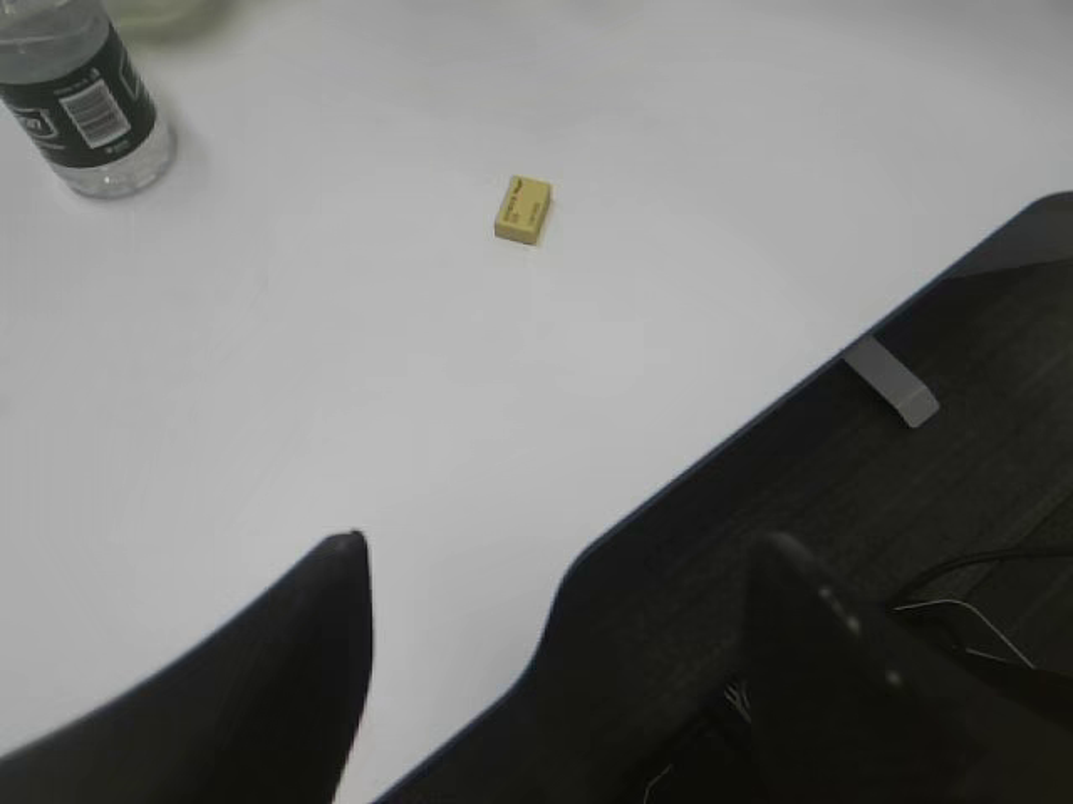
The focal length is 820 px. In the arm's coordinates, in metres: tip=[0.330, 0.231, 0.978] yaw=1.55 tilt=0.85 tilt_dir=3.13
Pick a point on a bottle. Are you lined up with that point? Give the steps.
Bottle: at (76, 92)
Spot straight below the gripper: (544, 783)
Offset right in the picture ≈ -0.198 m
Offset up in the picture ≈ 0.236 m
Picture right, in the arm's axes = (cos(yaw), sin(yaw)) = (cos(1.55), sin(1.55)) = (0.021, 1.000)
Picture up, in the arm's axes = (-sin(yaw), cos(yaw)) = (-1.000, 0.021)
Move = offset right × picture right + offset up × picture up = -0.198 × (0.021, 1.000) + 0.236 × (-1.000, 0.021) = (-0.240, -0.193) m
Target = tip + move = (0.330, 0.231) + (-0.240, -0.193) = (0.090, 0.038) m
Distance to move = √((-0.240)² + (-0.193)²) = 0.308 m
Lined up (within 0.02 m)? 0.308 ≥ 0.02, so no
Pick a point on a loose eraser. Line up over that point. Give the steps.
Loose eraser: at (525, 210)
Spot straight below the gripper: (544, 783)
Offset right in the picture ≈ -0.012 m
Offset up in the picture ≈ 0.230 m
Picture right, in the arm's axes = (cos(yaw), sin(yaw)) = (cos(1.55), sin(1.55)) = (0.021, 1.000)
Picture up, in the arm's axes = (-sin(yaw), cos(yaw)) = (-1.000, 0.021)
Move = offset right × picture right + offset up × picture up = -0.012 × (0.021, 1.000) + 0.230 × (-1.000, 0.021) = (-0.230, -0.007) m
Target = tip + move = (0.330, 0.231) + (-0.230, -0.007) = (0.100, 0.224) m
Distance to move = √((-0.230)² + (-0.007)²) = 0.230 m
Lined up before moving (within 0.02 m)? 0.230 ≥ 0.02, so no
